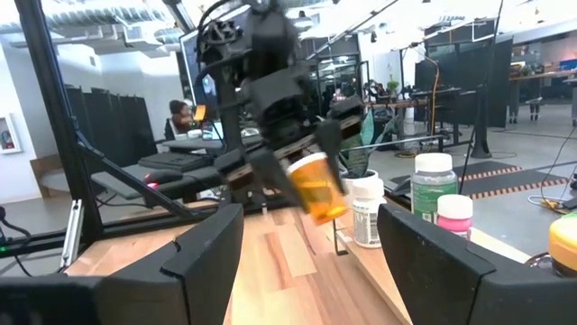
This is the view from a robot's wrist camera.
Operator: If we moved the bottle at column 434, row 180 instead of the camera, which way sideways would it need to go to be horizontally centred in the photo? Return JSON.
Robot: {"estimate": "left"}
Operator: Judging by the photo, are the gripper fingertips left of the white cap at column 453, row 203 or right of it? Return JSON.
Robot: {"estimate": "left"}
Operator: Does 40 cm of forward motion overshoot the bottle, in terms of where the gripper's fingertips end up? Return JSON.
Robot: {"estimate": true}
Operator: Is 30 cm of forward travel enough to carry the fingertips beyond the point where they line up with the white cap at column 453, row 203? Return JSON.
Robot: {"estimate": true}
